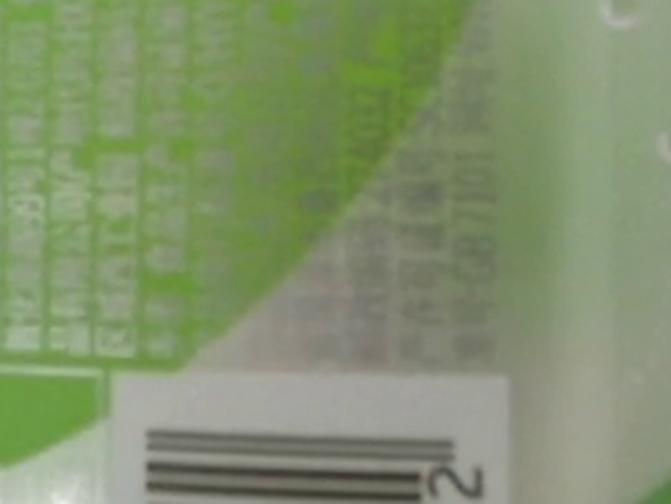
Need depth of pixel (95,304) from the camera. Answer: Pixel (95,304) appears at a camera distance of 0.049 meters.
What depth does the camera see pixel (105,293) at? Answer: The camera sees pixel (105,293) at a depth of 0.049 meters.
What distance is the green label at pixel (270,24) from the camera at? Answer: The estimated depth of the green label at pixel (270,24) from the camera is 0.047 meters.
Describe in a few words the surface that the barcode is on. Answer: green and whitish printed packaging
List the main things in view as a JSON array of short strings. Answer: ["green printed area", "blurry lines of text", "white barcode patch", "pale translucent surface"]
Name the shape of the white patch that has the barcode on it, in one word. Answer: Rectangle
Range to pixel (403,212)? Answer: From the viewpoint of this photo, pixel (403,212) is 0.047 meters away.
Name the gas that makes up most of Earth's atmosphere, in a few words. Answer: Nitrogen
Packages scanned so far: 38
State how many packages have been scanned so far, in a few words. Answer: 38 packages
